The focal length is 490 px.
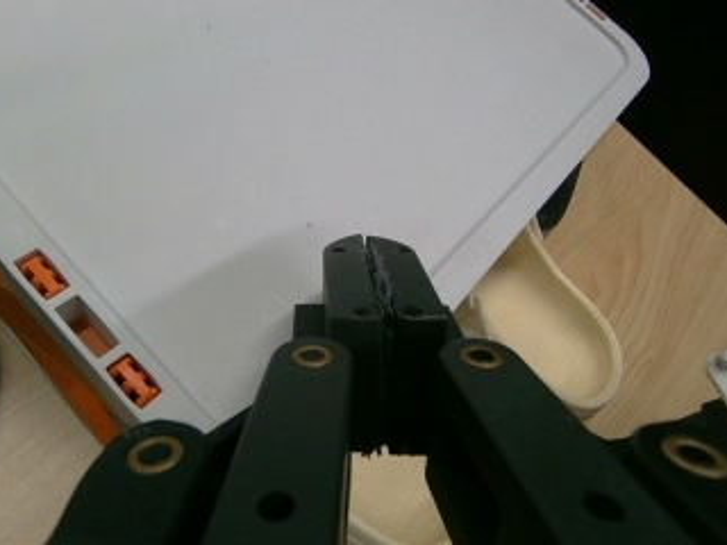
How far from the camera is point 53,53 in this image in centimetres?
11.2

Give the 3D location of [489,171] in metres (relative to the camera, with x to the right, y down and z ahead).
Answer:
(0.037, -0.030, 0.151)

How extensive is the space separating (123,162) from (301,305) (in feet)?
0.173

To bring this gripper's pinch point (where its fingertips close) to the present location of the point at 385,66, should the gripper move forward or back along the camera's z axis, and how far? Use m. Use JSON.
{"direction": "forward", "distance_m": 0.043}

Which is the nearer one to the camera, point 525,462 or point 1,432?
point 525,462

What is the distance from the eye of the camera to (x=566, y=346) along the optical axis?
36.5cm

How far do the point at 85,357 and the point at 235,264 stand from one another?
3.6 cm

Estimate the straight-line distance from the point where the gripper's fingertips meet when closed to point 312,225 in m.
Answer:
0.020

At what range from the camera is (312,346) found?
74 mm

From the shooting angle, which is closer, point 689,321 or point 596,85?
point 596,85

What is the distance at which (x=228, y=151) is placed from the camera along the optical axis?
120 millimetres

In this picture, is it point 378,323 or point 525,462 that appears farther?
point 378,323

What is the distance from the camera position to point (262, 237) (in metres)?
0.114

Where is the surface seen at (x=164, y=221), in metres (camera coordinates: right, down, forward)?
(-0.044, -0.011, 0.106)

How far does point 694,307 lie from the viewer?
1.443ft

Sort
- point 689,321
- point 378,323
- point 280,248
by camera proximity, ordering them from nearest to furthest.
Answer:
point 378,323, point 280,248, point 689,321

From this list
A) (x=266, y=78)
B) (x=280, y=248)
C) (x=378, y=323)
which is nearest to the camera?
(x=378, y=323)

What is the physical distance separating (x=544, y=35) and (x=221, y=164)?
147mm

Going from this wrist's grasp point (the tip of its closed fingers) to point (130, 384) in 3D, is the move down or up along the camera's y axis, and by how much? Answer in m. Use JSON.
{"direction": "down", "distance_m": 0.019}

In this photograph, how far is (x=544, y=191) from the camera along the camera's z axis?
0.508 feet

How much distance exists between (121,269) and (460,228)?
0.086 metres

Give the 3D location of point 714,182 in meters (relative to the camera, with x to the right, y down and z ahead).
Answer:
(0.458, -0.118, 0.691)

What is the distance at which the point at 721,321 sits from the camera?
17.53 inches

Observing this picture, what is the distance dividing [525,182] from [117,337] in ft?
0.399

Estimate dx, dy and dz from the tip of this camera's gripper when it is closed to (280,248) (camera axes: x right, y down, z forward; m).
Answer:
(-0.018, -0.008, 0.002)

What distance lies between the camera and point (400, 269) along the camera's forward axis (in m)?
0.094

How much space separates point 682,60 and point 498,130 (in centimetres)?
65.4
